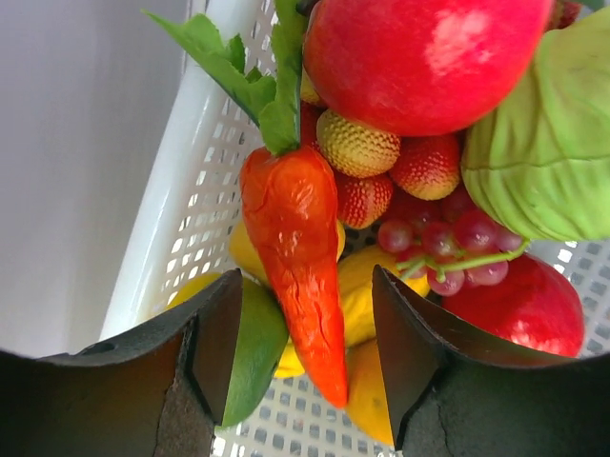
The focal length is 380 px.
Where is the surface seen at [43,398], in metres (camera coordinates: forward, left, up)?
(0.043, 0.031, -0.020)

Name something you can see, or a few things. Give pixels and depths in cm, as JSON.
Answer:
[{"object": "red apple", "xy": [419, 57], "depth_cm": 10.2}]

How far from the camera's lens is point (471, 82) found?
107mm

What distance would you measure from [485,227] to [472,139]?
39mm

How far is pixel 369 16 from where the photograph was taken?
10.1 cm

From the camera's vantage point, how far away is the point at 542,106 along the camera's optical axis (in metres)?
0.129

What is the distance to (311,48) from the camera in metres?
0.115

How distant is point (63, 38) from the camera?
7.22 inches

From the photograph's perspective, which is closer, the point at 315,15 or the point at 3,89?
the point at 315,15

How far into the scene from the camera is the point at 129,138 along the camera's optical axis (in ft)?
0.743

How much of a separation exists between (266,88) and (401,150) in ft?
0.253

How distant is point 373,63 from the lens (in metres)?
0.106

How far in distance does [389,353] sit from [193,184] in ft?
0.307

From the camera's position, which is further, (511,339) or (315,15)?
(511,339)

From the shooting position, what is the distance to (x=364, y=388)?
180 mm

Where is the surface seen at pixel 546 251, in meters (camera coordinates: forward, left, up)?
(0.253, -0.161, -0.015)

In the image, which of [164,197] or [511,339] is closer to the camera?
[164,197]

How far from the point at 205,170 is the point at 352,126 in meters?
0.062
